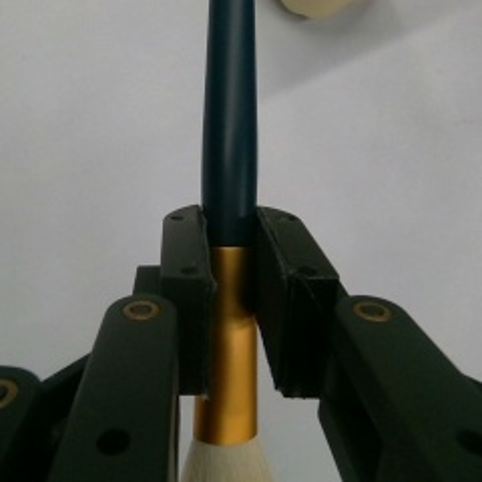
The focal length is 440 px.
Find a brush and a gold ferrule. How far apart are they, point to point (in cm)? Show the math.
Brush: at (223, 454), depth ≈ 8.9 cm
Gold ferrule: at (223, 408), depth ≈ 9.1 cm
Offset across the image ≈ 0.9 cm
Depth offset = 9.1 − 8.9 = 0.2 cm
Distance = √(offset across the image² + depth offset²) = √(0.9² + 0.2²) = 0.9 cm
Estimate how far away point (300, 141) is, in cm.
23.1
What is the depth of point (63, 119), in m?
0.204
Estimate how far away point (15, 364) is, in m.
0.183
